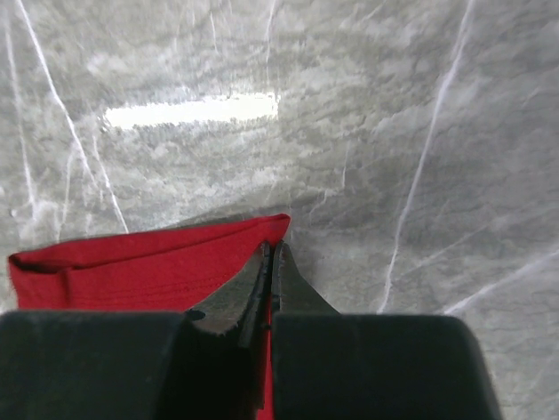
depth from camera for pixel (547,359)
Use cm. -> 17.2
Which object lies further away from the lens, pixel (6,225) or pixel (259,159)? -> pixel (6,225)
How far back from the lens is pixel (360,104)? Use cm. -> 14.9
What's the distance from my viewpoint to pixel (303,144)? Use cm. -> 15.9
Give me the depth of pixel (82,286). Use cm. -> 20.4
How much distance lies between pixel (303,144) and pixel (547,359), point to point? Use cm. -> 16.2
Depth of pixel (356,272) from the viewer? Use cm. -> 17.4
